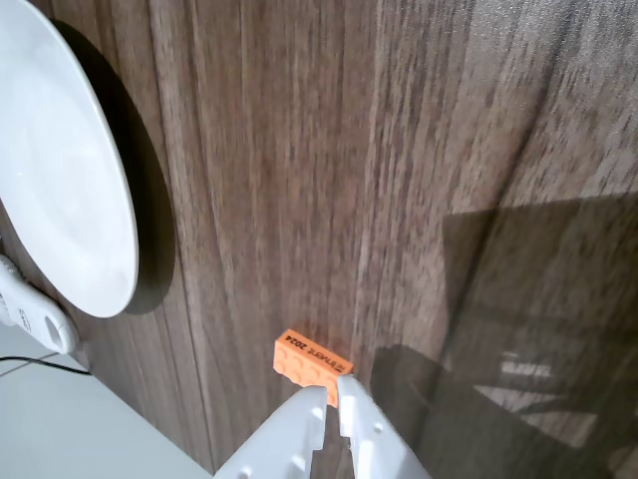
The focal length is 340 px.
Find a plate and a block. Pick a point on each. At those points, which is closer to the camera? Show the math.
Plate: pixel (59, 189), depth ≈ 25.2 cm
Block: pixel (310, 356), depth ≈ 15.3 cm
Compare the depths: 15.3 < 25.2
Closer: block
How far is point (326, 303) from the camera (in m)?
0.15
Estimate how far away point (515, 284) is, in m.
0.10
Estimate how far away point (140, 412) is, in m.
0.36
